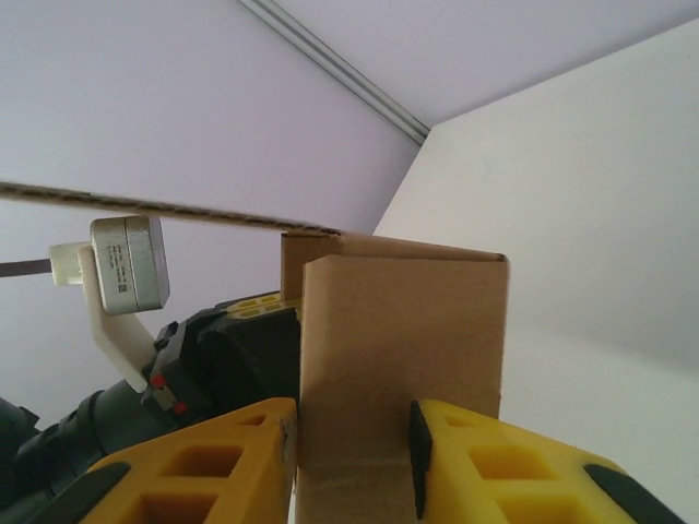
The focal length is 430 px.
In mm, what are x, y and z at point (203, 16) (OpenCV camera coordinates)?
(-244, -401, 694)

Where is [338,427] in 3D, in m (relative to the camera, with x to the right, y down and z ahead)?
(-0.003, 0.036, 0.091)

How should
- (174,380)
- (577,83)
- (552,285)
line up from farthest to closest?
(577,83), (552,285), (174,380)

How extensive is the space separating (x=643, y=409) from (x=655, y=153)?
0.703ft

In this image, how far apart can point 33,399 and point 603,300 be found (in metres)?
0.784

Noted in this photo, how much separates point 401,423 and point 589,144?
0.426 metres

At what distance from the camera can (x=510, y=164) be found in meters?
0.523

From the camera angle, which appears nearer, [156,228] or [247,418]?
[247,418]

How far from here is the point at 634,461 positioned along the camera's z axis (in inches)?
9.76

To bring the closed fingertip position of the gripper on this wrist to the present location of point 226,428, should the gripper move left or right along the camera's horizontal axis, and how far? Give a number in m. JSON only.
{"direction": "left", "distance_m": 0.023}

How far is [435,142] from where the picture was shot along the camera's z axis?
0.767 metres

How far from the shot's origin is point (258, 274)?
0.759 metres

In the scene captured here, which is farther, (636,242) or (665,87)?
(665,87)

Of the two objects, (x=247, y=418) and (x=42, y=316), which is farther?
(x=42, y=316)

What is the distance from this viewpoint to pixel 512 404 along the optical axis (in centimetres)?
33.9

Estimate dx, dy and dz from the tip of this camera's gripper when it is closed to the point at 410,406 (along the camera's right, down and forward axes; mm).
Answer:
(12, -4, 0)

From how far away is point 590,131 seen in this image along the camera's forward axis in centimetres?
43.1

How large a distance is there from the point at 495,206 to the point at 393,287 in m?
0.446

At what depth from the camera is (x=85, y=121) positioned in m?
0.644

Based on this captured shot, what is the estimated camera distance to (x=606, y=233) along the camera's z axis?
0.349 metres

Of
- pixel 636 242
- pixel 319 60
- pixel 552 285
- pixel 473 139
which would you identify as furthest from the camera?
pixel 319 60

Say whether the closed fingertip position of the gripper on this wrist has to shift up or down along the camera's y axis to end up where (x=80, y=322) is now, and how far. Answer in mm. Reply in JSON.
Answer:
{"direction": "down", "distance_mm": 62}

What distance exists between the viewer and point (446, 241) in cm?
55.6

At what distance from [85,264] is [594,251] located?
358mm

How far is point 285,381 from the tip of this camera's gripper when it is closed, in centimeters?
11.3

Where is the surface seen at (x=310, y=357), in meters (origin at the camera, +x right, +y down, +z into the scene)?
(-0.009, 0.021, 0.092)

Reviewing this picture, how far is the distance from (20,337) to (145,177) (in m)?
0.309
